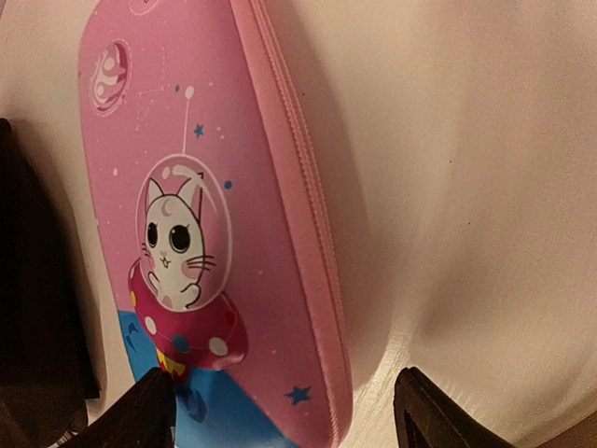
- remaining TCP advance to the cat astronaut at x=177, y=233: 1.7 cm.
- the cat astronaut at x=177, y=233 lateral position vs fingertips: Left: 3.5 cm.
